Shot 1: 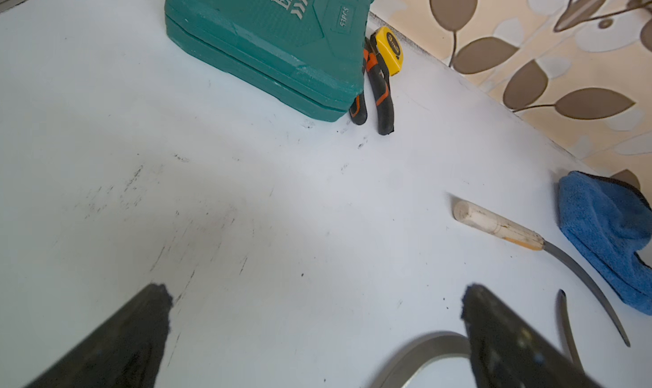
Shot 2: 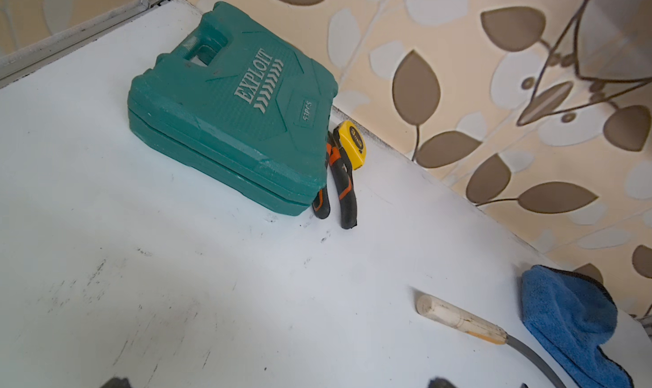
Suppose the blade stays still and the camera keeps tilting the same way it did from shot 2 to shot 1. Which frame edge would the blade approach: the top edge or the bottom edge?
the top edge
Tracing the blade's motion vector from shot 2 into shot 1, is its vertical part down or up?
up
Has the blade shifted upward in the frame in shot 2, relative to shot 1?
no
